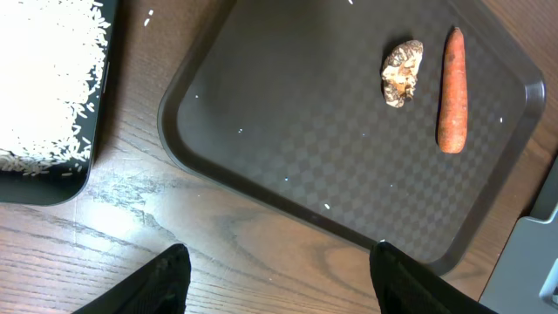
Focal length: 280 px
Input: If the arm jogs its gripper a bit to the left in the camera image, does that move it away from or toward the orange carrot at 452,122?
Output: away from
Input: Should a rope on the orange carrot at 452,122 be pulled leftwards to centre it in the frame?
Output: yes
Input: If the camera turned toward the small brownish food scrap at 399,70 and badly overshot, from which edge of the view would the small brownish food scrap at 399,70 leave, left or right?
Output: left
